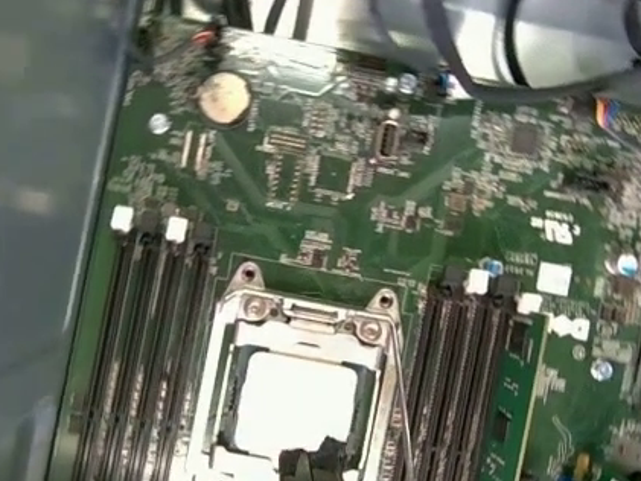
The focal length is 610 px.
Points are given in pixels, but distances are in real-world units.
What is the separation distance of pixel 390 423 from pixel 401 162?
4.14 inches

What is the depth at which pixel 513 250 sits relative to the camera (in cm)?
25.3

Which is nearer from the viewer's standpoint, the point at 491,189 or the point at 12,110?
the point at 12,110

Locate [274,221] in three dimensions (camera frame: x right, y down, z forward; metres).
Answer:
(-0.019, -0.008, 0.242)

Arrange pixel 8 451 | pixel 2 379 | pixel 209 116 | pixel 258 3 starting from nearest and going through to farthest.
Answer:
pixel 2 379 < pixel 8 451 < pixel 209 116 < pixel 258 3

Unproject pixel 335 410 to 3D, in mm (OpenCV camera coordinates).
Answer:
(6, 66, 236)

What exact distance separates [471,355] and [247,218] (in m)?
0.105

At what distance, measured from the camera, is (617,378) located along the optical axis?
25.7 cm

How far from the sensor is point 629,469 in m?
0.223

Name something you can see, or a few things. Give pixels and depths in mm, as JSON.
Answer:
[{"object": "motherboard", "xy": [323, 165], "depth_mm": 244}, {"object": "cpu", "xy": [300, 401], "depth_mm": 234}]

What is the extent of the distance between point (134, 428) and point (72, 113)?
0.123 meters

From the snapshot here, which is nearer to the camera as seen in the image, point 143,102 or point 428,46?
point 143,102

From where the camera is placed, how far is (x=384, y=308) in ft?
0.804

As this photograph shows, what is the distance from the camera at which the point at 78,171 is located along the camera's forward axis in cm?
20.7

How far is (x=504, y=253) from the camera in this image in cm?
25.2

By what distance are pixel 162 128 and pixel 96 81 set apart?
3.5cm

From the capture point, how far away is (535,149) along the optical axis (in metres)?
0.254

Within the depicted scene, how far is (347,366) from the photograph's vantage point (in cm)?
24.0
